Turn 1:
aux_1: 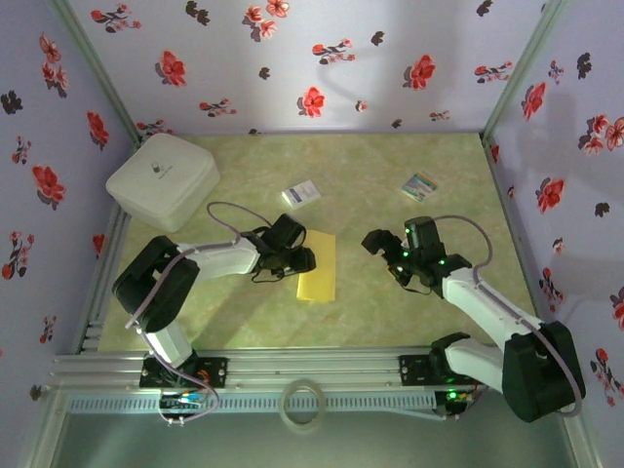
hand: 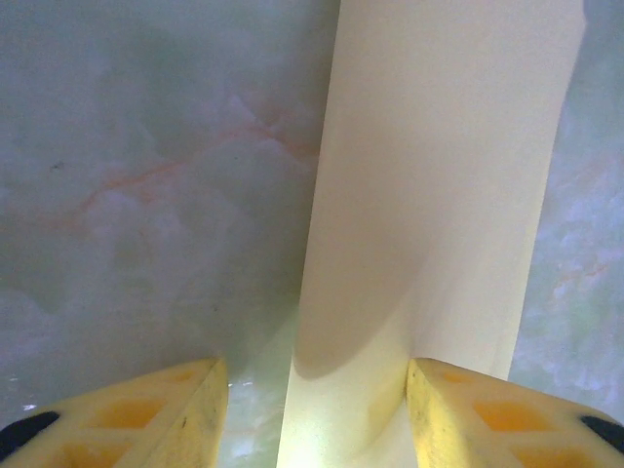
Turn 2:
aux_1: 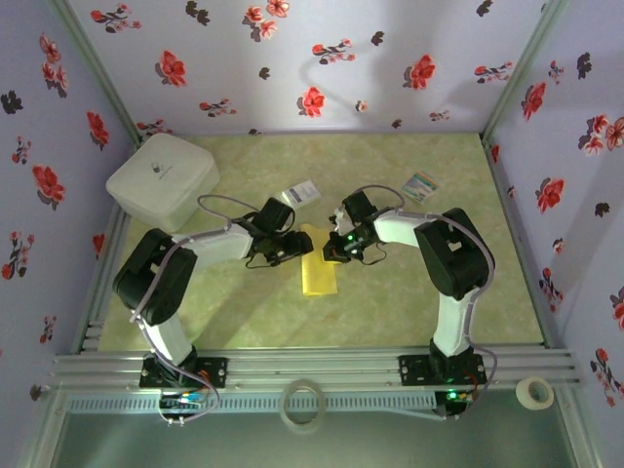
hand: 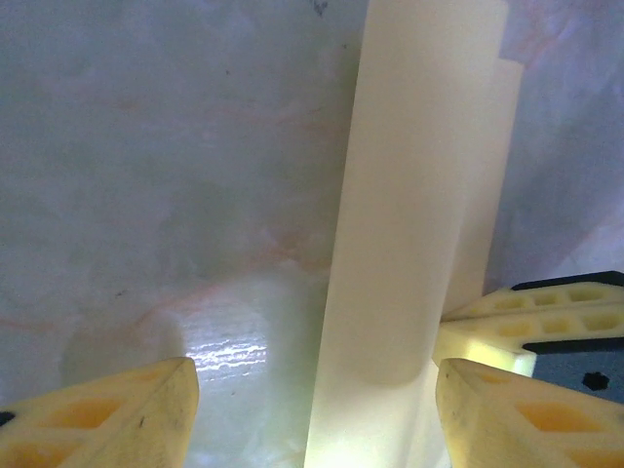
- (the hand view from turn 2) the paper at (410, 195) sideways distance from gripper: 1.0 inches to the right
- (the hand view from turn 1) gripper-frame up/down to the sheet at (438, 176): 1.3 inches up
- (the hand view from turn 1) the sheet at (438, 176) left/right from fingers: 1.3 inches to the right
